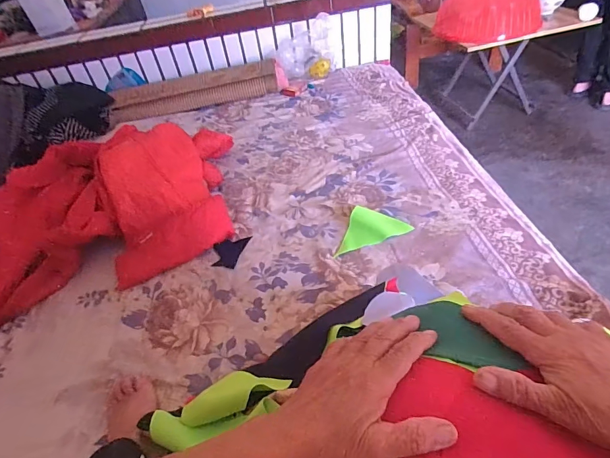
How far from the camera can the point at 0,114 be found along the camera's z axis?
1164 millimetres

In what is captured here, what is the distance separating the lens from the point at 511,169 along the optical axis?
1916mm

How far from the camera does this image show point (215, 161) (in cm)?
111.1

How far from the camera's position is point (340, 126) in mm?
1243

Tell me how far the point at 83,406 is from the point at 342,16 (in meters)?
1.442

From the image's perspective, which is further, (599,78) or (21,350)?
(599,78)

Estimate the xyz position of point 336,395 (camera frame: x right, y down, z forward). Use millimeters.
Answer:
(23, 119, 282)

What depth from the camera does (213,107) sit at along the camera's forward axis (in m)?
1.409

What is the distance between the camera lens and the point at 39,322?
76.3 centimetres

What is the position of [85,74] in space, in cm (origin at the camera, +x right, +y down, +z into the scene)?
(-74.8, -52.7, 134.2)

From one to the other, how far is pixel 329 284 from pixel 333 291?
2.2cm

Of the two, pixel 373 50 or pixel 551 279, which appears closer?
pixel 551 279

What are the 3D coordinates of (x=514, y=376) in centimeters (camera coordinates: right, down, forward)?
(15.0, 10.6, 28.1)

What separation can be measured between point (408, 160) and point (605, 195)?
1.239 metres

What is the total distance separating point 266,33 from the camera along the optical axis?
4.750 ft

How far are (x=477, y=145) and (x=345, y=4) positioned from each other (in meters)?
1.133

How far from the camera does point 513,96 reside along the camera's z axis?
2141 millimetres

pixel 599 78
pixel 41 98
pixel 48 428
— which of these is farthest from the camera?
pixel 599 78

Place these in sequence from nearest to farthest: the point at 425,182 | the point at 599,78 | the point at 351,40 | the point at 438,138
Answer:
the point at 425,182
the point at 438,138
the point at 351,40
the point at 599,78

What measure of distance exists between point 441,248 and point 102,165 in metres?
0.776

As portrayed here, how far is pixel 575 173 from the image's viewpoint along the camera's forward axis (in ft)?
5.999

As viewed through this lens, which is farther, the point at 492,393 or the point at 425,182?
the point at 425,182

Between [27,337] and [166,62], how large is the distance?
1049mm
